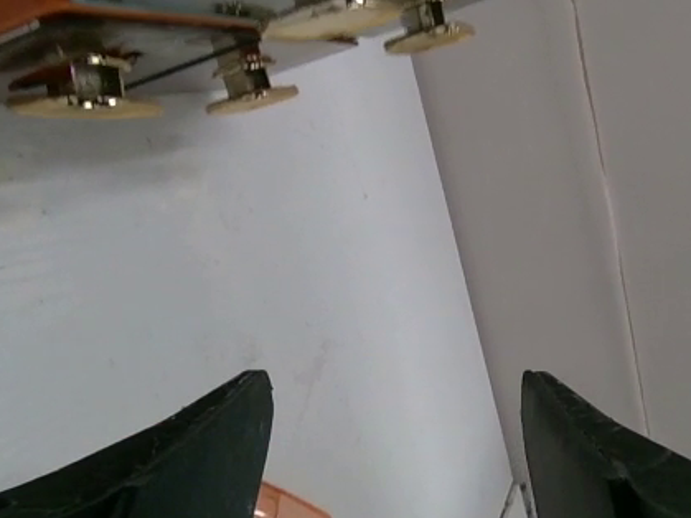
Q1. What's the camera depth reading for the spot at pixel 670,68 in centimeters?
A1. 51.7 cm

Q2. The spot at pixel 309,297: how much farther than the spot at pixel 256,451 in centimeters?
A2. 20.6 cm

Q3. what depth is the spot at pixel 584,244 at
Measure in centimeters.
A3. 56.9 cm

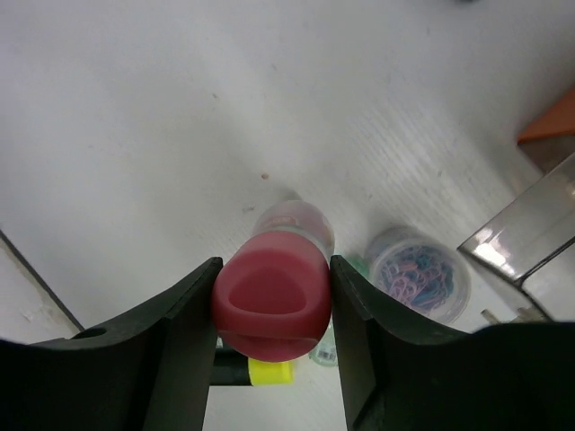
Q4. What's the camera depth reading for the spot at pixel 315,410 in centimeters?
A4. 29.0 cm

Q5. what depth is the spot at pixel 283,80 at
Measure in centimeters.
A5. 25.6 cm

